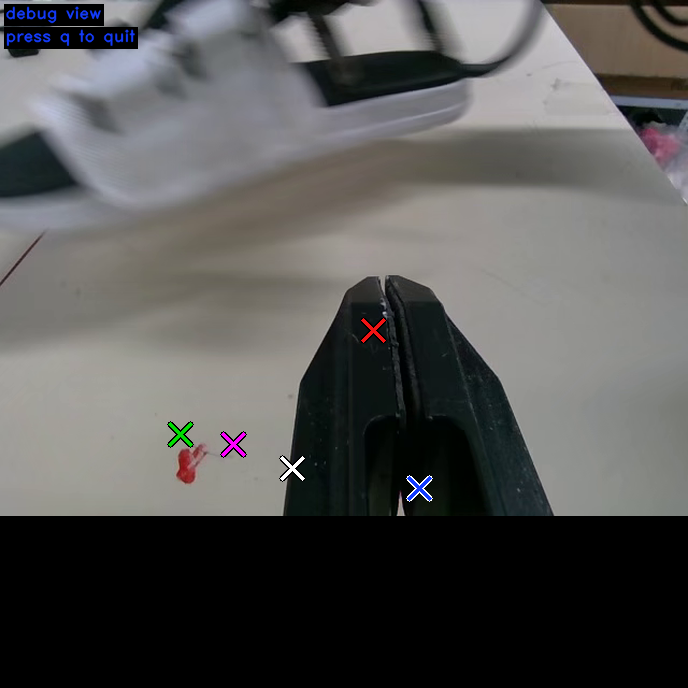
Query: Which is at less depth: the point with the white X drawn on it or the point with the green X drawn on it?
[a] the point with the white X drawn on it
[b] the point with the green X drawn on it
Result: a
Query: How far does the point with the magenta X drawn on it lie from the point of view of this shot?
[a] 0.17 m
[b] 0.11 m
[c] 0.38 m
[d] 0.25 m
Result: a
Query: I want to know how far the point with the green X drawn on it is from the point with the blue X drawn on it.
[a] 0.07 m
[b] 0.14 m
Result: b
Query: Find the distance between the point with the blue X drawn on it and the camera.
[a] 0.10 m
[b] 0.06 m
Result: b
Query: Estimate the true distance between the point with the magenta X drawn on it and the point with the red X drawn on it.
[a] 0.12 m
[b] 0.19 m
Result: a
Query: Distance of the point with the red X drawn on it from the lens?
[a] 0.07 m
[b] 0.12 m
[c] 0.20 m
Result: a
